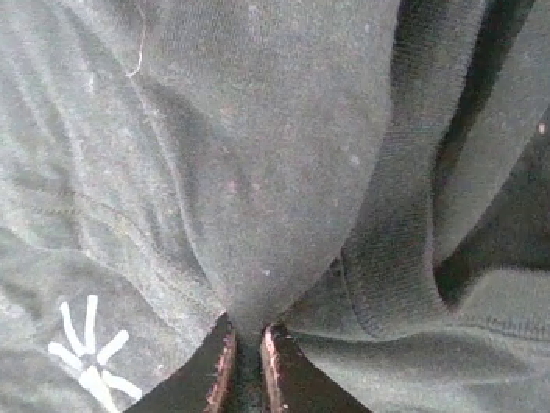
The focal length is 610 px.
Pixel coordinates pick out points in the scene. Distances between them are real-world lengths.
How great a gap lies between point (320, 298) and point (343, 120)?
0.04 metres

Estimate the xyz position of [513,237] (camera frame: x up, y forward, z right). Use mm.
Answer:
(-8, 150, 59)

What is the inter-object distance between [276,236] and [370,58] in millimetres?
44

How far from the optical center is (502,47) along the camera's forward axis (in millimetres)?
128

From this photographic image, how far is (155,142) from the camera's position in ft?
0.57

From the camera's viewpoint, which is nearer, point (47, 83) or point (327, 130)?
point (327, 130)

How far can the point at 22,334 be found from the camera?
0.26 meters

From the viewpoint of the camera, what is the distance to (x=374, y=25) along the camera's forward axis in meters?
0.12

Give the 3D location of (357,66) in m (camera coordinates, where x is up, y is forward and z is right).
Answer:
(0.029, 0.130, 0.017)

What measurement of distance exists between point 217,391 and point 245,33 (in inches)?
3.29

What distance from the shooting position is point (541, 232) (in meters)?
0.15

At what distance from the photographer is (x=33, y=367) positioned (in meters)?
0.27

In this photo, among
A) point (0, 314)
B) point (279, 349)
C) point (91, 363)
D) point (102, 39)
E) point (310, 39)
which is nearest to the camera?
point (279, 349)

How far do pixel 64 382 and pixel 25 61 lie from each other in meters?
0.15

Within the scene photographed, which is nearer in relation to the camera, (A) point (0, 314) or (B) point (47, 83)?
(B) point (47, 83)

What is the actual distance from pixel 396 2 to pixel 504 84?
0.100ft

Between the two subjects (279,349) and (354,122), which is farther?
(354,122)

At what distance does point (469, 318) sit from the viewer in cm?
16.2

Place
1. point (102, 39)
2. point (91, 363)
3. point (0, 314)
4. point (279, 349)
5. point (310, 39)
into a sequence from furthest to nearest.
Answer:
point (0, 314), point (91, 363), point (102, 39), point (310, 39), point (279, 349)

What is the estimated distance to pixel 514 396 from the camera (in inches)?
6.86

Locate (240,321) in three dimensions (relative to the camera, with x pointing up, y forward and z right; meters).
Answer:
(-0.026, 0.135, -0.008)

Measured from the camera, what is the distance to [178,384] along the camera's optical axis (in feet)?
0.31

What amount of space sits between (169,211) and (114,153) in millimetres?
24
